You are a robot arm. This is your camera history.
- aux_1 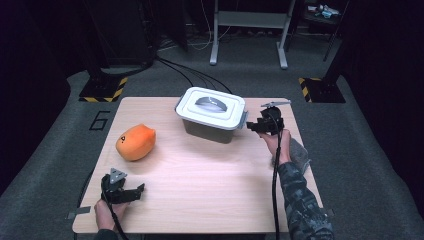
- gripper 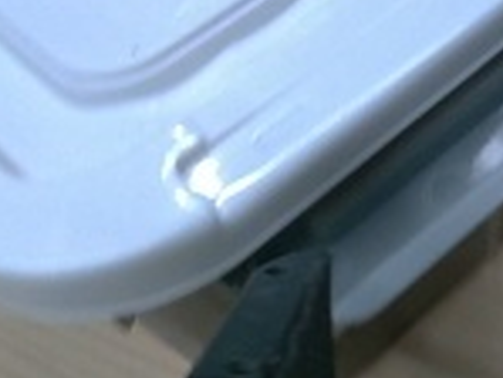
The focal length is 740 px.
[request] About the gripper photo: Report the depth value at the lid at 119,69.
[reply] The lid at 119,69 is at a depth of 15.1 cm.
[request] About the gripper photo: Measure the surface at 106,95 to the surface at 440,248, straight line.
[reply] The distance of the surface at 106,95 from the surface at 440,248 is about 6.9 cm.
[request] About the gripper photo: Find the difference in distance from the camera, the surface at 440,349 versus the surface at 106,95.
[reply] The depth offset of the surface at 440,349 relative to the surface at 106,95 is 8.4 cm.
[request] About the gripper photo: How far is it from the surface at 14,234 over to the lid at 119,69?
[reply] The estimated distance from the lid at 119,69 to the surface at 14,234 is 3.7 cm.
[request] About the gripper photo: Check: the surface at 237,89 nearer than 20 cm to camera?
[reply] yes
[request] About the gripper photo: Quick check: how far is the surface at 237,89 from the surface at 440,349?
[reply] Between the surface at 237,89 and the surface at 440,349, the distance is 13.3 cm.
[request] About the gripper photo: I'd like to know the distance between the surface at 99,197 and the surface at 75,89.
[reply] The actual distance between the surface at 99,197 and the surface at 75,89 is close to 2.8 cm.
